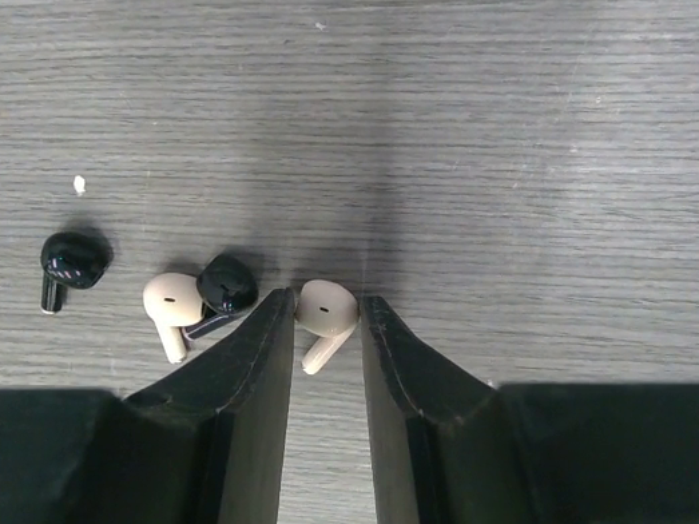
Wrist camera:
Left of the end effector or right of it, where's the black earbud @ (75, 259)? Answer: Left, I think.
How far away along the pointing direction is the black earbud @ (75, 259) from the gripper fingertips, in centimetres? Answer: Looks like 0.9 centimetres.
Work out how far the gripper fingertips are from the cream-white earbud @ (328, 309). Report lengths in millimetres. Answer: I'd put it at 3 millimetres.
